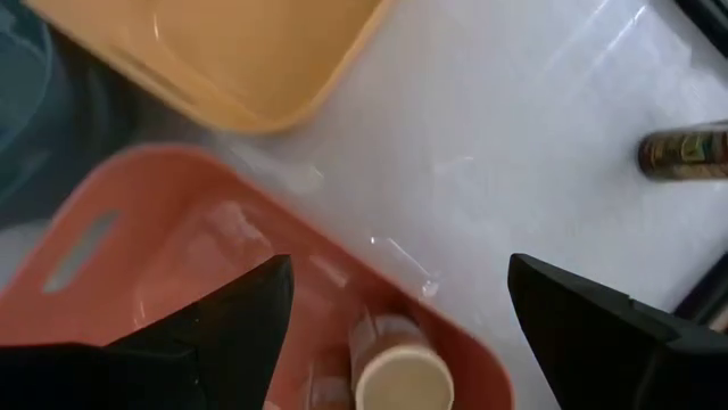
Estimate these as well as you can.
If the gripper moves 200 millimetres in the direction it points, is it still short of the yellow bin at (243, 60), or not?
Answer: Yep.
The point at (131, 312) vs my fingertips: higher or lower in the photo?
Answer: In the photo, the point at (131, 312) appears lower than the fingertips.
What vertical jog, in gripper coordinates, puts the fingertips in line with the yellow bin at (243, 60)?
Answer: The gripper's vertical error to the yellow bin at (243, 60), expressed in its own frame, is 2.4 inches up.
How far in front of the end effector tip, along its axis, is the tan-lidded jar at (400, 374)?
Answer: Looking down the gripper's axis, the fingertips are behind the tan-lidded jar at (400, 374) by 3.0 inches.
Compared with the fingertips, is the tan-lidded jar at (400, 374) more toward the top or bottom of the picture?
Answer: The tan-lidded jar at (400, 374) is closer to the bottom edge than the fingertips.
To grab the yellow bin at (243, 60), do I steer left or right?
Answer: Relative to my fingers, the yellow bin at (243, 60) is on my left.
